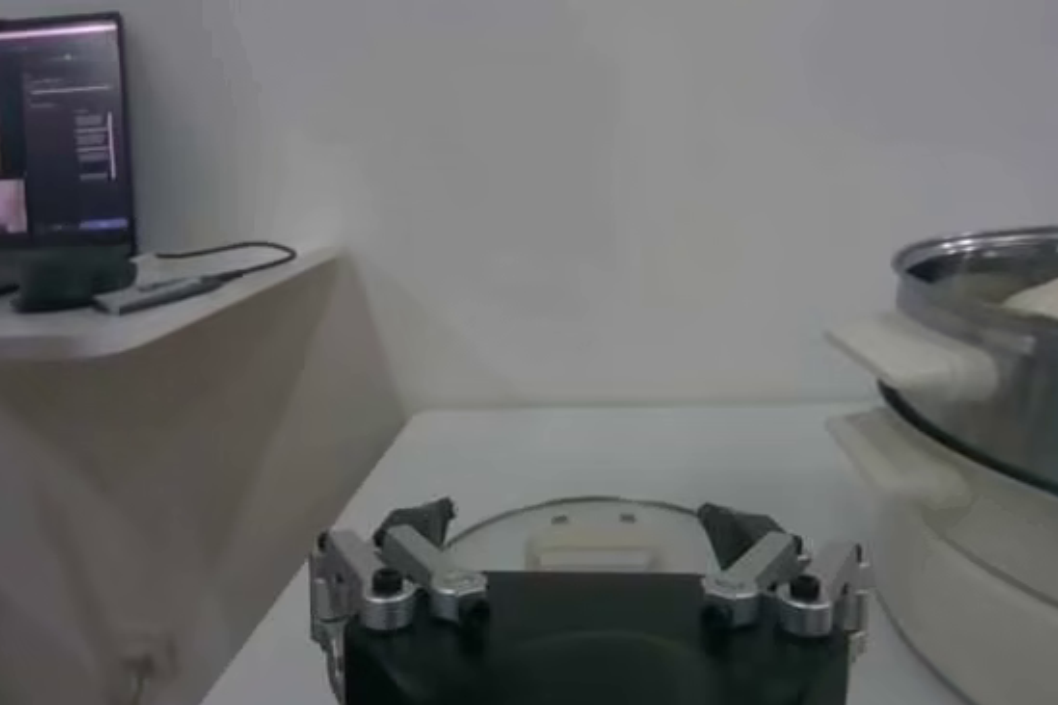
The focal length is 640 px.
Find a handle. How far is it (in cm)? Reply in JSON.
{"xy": [912, 357], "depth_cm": 29.5}
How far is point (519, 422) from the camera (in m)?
0.699
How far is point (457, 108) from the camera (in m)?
0.663
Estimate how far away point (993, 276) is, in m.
0.413
